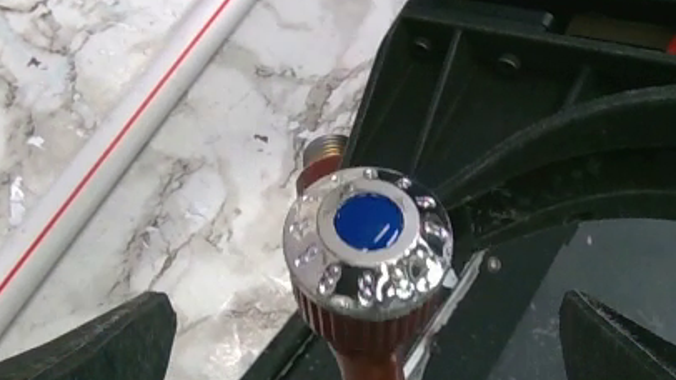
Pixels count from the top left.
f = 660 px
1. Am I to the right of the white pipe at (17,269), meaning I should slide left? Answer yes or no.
yes
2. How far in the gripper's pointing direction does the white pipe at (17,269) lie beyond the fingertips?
approx. 0.106 meters
